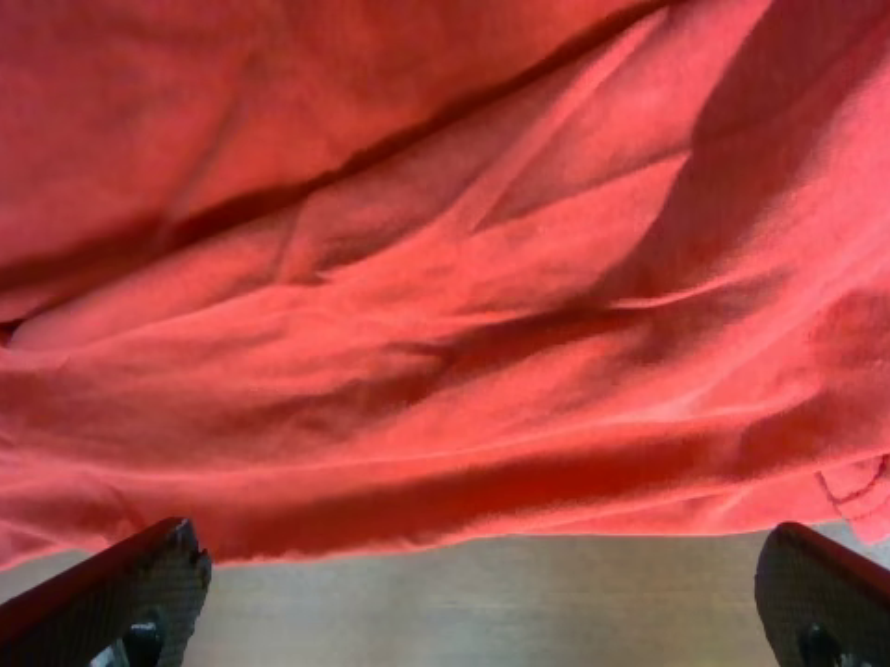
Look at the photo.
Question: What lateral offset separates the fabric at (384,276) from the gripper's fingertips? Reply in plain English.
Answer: 2.7 cm to the left or so.

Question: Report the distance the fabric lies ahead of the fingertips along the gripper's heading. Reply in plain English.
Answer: 8.8 cm forward.

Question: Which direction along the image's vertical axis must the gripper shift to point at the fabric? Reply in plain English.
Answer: Should be up.

